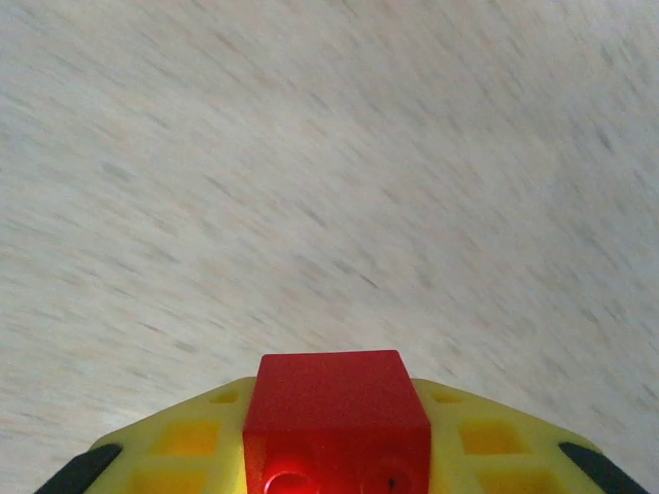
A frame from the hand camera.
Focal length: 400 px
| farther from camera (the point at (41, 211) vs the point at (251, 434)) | point at (41, 211) |
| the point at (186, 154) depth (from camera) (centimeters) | 15.9 |
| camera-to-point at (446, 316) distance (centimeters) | 15.8 |
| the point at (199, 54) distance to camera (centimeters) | 15.7 |
